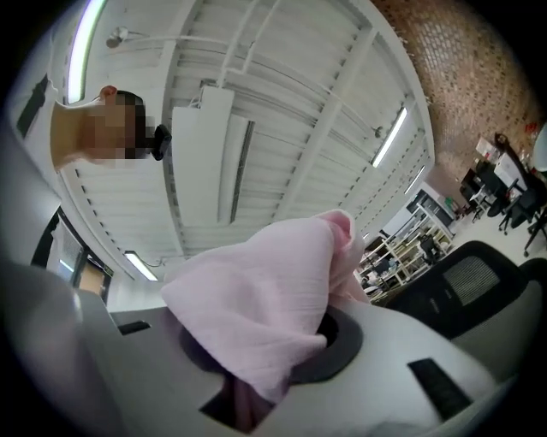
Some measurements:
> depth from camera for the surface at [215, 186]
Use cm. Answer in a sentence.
The surface at [215, 186] is at a depth of 134.9 cm.
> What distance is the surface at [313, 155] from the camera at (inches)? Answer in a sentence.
Relative to the camera, the surface at [313, 155] sits at a depth of 63.5 in.
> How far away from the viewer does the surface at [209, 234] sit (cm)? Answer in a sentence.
The surface at [209, 234] has a depth from the camera of 232.0 cm.
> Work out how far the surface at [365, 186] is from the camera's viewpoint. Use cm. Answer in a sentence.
The surface at [365, 186] appears at a camera distance of 256.2 cm.
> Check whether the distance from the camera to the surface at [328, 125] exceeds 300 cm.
nope
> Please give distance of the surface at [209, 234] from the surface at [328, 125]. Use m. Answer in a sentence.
Going straight from the surface at [209, 234] to the surface at [328, 125] covers 2.610 m.
